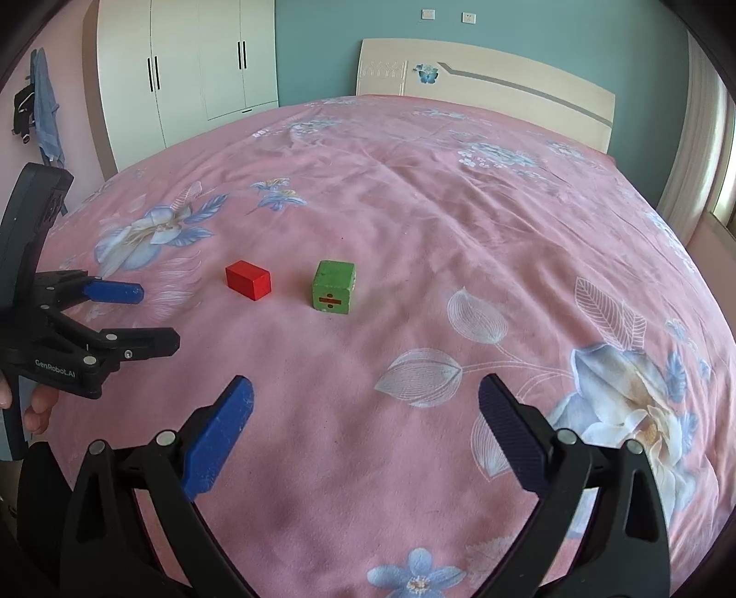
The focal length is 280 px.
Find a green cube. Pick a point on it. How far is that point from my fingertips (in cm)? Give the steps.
Where the fingertips would meet: pixel (367, 379), depth: about 12.9 cm
Green cube: pixel (333, 293), depth: about 21.2 cm
Forward = object depth - fingertip depth = 21.2 - 12.9 = 8.3 cm
Right of the fingertips: about -2.5 cm
Down from the fingertips: about -4.3 cm
Straight-line distance = sqrt(forward^2 + right^2 + down^2) = sqrt(8.3^2 + (-2.5)^2 + (-4.3)^2) = 9.7 cm
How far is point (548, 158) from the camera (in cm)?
68.8
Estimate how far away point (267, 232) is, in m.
0.296
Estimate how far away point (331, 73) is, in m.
1.721
